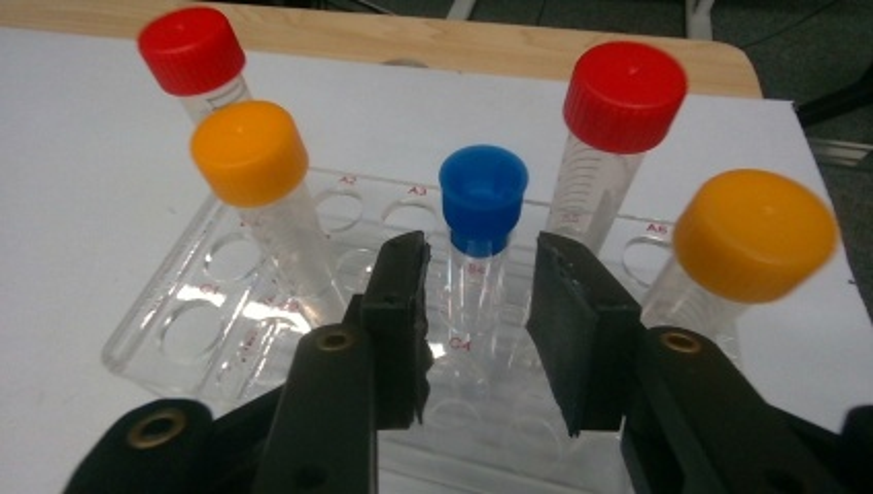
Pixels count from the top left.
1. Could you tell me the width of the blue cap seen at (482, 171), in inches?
My estimate is 0.6 inches.
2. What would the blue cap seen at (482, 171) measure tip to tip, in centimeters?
Looks like 2.2 centimeters.
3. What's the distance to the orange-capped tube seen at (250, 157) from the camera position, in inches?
About 3.3 inches.
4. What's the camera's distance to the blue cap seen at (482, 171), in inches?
3.3 inches.
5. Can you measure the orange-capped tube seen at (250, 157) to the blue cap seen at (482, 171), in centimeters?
Estimated: 4.3 centimeters.
